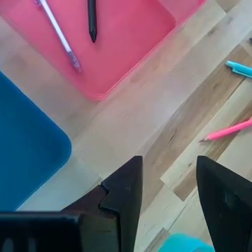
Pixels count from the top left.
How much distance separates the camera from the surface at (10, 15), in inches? ~11.0 inches.
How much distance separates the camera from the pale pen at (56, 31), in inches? ~11.0 inches.
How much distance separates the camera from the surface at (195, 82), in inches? ~12.0 inches.
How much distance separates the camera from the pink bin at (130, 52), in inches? ~11.7 inches.
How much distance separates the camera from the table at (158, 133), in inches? ~11.4 inches.
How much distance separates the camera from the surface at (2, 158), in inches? ~10.3 inches.
